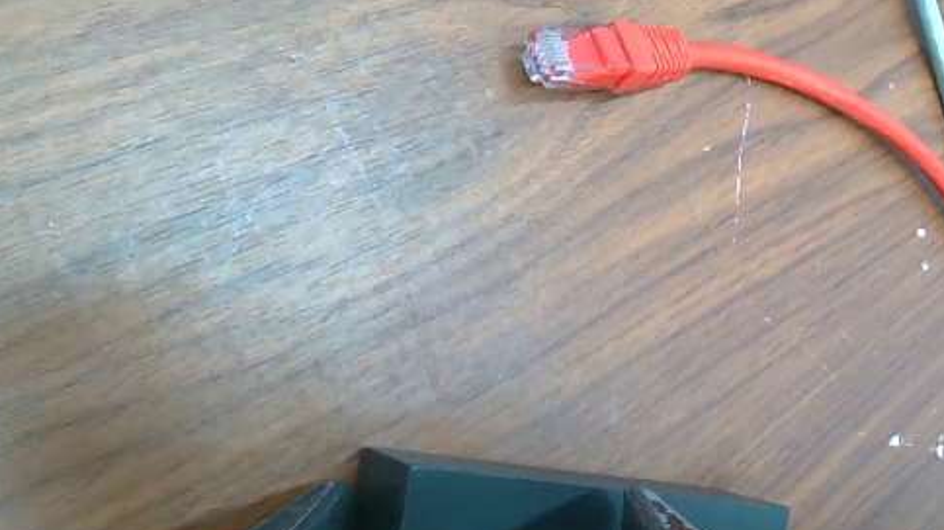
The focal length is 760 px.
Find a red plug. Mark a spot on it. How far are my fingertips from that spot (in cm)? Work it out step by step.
Where the fingertips would meet: at (484, 501), depth: about 14.8 cm
Red plug: at (620, 57), depth: about 16.7 cm
Forward = object depth - fingertip depth = 16.7 - 14.8 = 1.9 cm
Right of the fingertips: about 2.9 cm
Down from the fingertips: about -9.4 cm
Straight-line distance = sqrt(forward^2 + right^2 + down^2) = sqrt(1.9^2 + 2.9^2 + (-9.4)^2) = 10.0 cm
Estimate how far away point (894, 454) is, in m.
0.243
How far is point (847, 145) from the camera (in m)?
0.223
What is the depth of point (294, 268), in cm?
14.5
